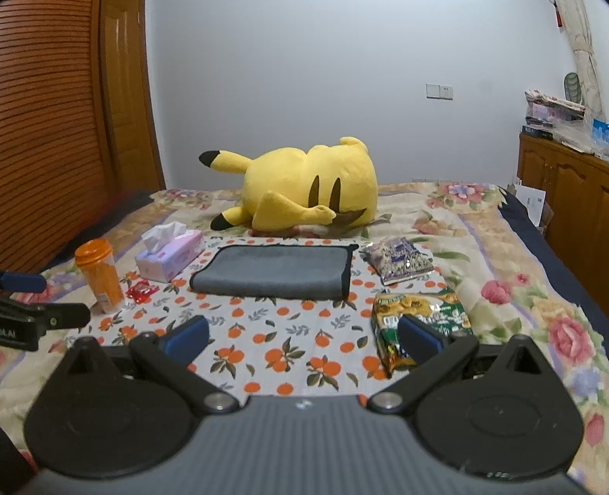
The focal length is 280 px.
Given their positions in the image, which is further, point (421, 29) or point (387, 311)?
point (421, 29)

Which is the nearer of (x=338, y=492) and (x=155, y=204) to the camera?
(x=338, y=492)

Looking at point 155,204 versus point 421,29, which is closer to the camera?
point 155,204

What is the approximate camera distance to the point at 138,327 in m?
0.426

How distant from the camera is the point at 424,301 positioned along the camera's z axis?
39.2cm

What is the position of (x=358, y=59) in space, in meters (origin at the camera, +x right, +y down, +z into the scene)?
(0.318, -1.120, 1.420)

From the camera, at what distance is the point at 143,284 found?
0.525 m

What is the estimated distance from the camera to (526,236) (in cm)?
65.2

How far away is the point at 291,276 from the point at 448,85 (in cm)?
160.7

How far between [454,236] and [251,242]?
0.535 metres

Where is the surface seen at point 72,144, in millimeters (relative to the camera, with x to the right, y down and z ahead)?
(-822, -365, 712)

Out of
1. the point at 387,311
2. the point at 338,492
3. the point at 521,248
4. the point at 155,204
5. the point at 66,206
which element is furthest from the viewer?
the point at 155,204

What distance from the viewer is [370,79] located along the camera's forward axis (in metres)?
1.461

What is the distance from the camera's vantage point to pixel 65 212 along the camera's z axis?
2.372 feet

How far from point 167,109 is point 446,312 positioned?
7.030ft

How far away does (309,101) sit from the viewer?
5.231 ft

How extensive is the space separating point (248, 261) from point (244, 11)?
5.774 feet

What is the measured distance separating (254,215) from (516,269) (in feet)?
2.182

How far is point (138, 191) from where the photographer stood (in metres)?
1.018

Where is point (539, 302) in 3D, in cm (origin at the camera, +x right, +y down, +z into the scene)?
(46.6, 10.9, 41.8)

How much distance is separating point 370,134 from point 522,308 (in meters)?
1.446

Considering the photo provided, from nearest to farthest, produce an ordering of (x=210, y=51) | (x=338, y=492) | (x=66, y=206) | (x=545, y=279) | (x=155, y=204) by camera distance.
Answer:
(x=338, y=492)
(x=545, y=279)
(x=66, y=206)
(x=155, y=204)
(x=210, y=51)

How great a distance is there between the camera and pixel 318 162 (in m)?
0.741
